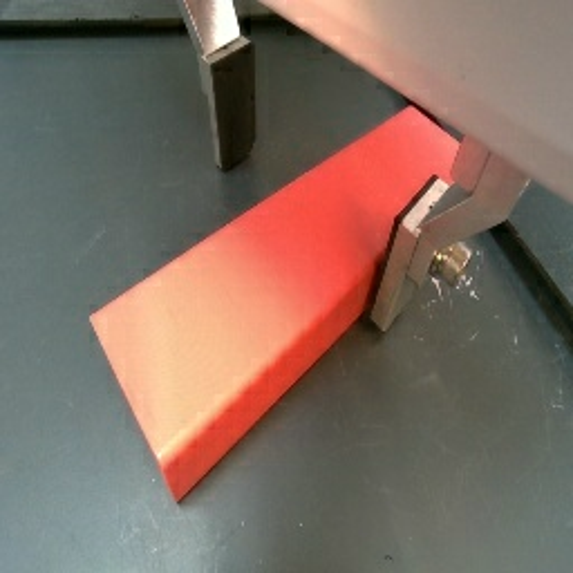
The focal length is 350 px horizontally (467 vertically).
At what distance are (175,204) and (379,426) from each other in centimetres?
10.7

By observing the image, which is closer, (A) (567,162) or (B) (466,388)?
(A) (567,162)

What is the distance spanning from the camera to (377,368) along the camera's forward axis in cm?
12.5

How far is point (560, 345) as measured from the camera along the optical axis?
137mm

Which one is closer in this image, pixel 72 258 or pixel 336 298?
pixel 336 298

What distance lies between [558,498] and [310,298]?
92 millimetres

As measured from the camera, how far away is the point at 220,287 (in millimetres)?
100

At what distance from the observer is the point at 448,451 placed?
4.44 inches

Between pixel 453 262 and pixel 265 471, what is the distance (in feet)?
0.231

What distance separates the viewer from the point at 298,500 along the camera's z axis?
10.1 cm

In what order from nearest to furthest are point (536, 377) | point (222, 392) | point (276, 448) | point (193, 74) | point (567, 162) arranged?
point (567, 162), point (222, 392), point (276, 448), point (536, 377), point (193, 74)

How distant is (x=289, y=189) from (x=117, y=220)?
0.076 metres

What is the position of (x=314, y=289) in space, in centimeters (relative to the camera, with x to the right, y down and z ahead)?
(1.0, 0.0, 10.4)

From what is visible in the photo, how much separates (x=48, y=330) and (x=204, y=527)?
0.074 meters

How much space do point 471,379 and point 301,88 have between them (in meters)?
0.154

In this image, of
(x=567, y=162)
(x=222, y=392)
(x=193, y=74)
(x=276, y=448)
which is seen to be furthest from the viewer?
(x=193, y=74)

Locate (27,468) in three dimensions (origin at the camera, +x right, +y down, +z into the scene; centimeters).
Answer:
(-7.1, 3.8, 9.8)

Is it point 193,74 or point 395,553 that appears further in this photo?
point 193,74

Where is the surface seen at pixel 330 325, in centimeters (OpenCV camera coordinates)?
(1.6, 0.9, 11.0)

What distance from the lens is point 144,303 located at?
0.095 m

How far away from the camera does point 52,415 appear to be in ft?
0.348

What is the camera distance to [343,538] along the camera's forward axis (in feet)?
0.321

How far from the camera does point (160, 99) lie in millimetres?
191
